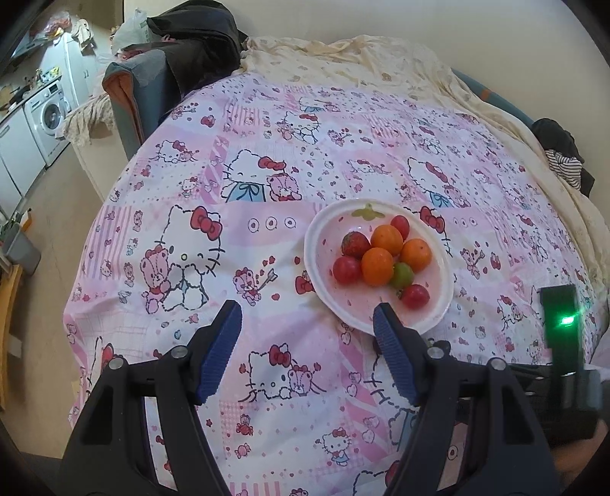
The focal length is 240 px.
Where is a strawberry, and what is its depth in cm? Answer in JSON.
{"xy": [354, 244], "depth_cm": 26.9}
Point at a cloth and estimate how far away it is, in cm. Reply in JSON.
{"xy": [266, 152], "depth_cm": 37.1}
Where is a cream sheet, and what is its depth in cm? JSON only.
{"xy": [362, 64], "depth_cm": 97.5}
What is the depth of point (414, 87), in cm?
90.0
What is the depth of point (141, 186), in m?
0.257
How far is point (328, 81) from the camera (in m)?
0.743
